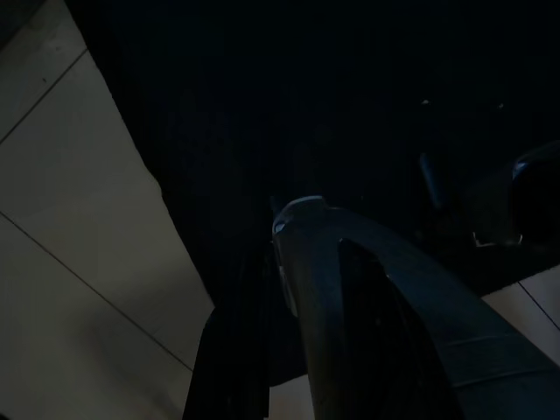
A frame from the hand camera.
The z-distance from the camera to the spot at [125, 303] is 72.4 cm.
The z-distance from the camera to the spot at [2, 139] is 62.4 cm.
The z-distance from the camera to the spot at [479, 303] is 13.1 cm.
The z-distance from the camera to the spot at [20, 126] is 62.2 cm.
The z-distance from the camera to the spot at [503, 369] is 10.2 cm.
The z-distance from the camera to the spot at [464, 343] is 10.7 cm.
